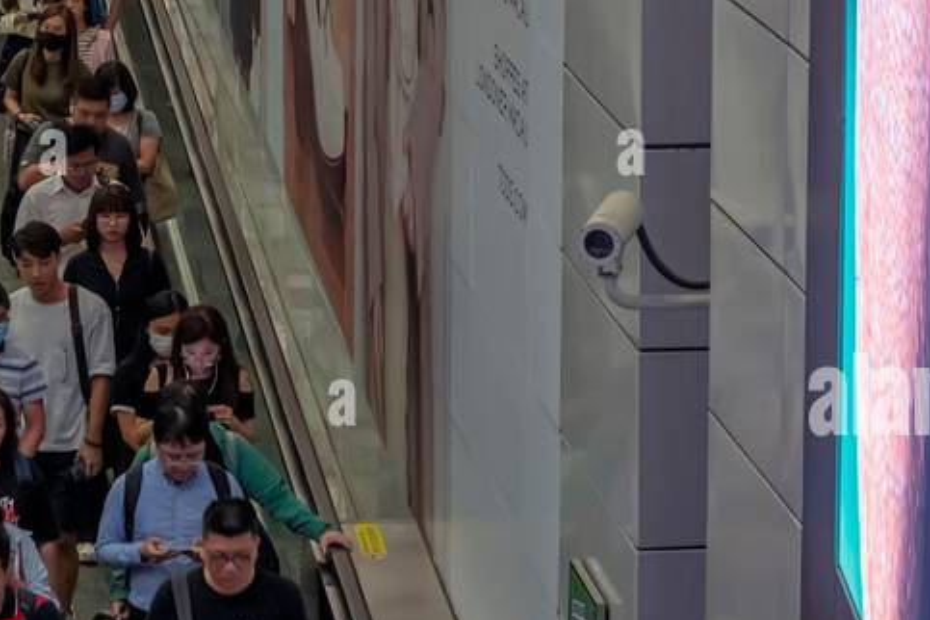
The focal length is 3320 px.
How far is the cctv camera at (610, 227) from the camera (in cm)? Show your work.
Endpoints: (629, 190), (594, 269)
Actual size ≈ 18.8 cm
Size in pixels = √((629 − 594)² + (269 − 190)²) = 86 px
Depth = focal length × actual size / size in pixels = 3320 × 18.8 / 86 = 725.8 cm
